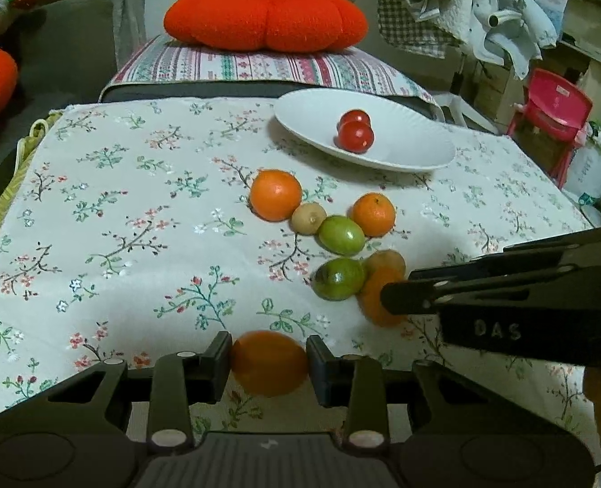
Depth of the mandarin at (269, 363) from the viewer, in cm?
13.2 cm
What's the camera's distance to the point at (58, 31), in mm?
346 mm
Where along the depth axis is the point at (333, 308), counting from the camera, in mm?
217 mm
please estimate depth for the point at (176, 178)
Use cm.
29.6 cm
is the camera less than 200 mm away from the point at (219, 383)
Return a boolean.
true
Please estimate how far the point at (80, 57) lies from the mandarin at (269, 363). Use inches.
22.8 in
